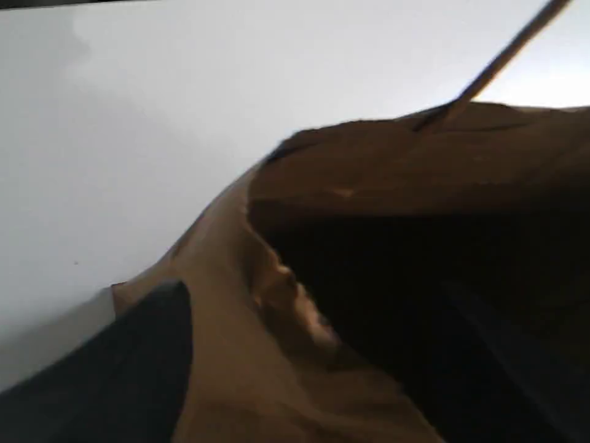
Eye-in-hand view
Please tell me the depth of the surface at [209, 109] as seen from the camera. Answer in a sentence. It's 35.4cm away.
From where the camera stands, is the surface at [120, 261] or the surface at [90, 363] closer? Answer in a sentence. It's the surface at [90, 363].
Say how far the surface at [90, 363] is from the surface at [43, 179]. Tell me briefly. Best guess: 25.5cm.
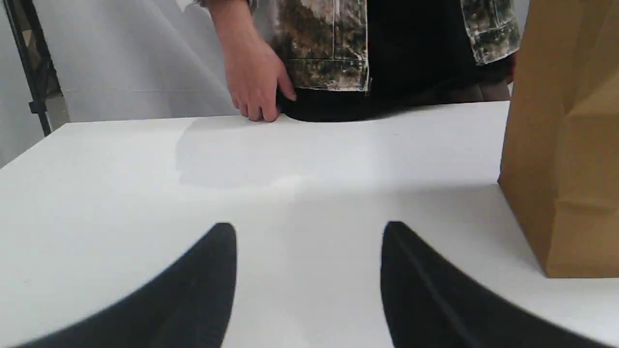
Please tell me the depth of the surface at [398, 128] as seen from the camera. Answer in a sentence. It's 52.6cm away.
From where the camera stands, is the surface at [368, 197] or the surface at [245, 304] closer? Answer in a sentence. It's the surface at [245, 304].
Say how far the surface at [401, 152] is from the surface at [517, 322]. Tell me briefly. Best guess: 40.2cm.
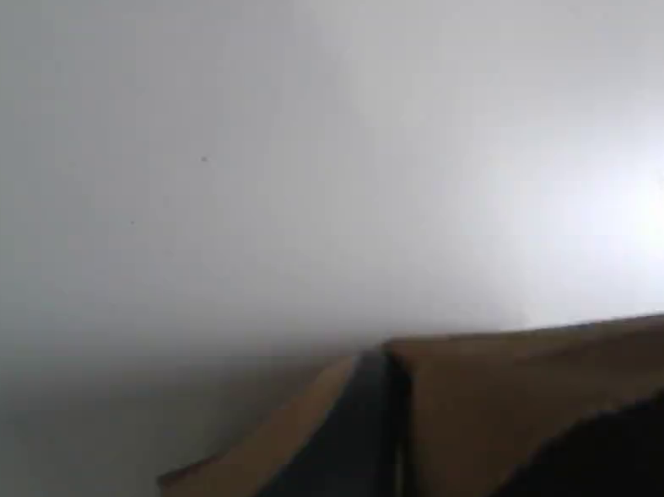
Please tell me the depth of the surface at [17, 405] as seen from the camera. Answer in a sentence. It's 26.4cm away.
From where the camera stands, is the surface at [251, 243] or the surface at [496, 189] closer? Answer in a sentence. It's the surface at [251, 243].
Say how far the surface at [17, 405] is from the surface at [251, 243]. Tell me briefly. Best guess: 9.6cm.
